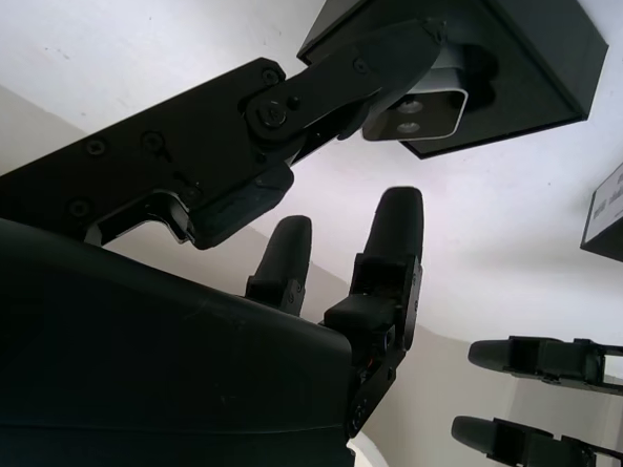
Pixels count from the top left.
### I need to know if the spot at (x=569, y=459) is closer than 11 cm to the camera.
nope

### which one is more distant the spot at (x=506, y=115) or the spot at (x=551, y=320)
Of the two, the spot at (x=506, y=115) and the spot at (x=551, y=320), the farther is the spot at (x=551, y=320).

### How far away does the spot at (x=598, y=42) sit from the point where this was shot (cm)? Roughly is fine.
The z-distance from the camera to the spot at (x=598, y=42) is 15 cm.

### Give me the range from the camera to the spot at (x=357, y=173). Measure in cm. Roughly is fine.
The picture puts the spot at (x=357, y=173) at a depth of 35 cm.

### Estimate the camera's range to the spot at (x=97, y=110). Measure in cm. Roughly is fine.
The camera is separated from the spot at (x=97, y=110) by 48 cm.

### Checking: how far is the spot at (x=598, y=42) from the spot at (x=551, y=131) (cm)? Roughly is fine.
Straight-line distance, the spot at (x=598, y=42) to the spot at (x=551, y=131): 7 cm.

### what depth is the spot at (x=551, y=131) at
Measure in cm. Roughly is fine.
The picture puts the spot at (x=551, y=131) at a depth of 21 cm.

### how far away is the spot at (x=551, y=320) from the spot at (x=569, y=459)
Measure in cm. Roughly is fine.
A string stretched from the spot at (x=569, y=459) to the spot at (x=551, y=320) would measure 34 cm.

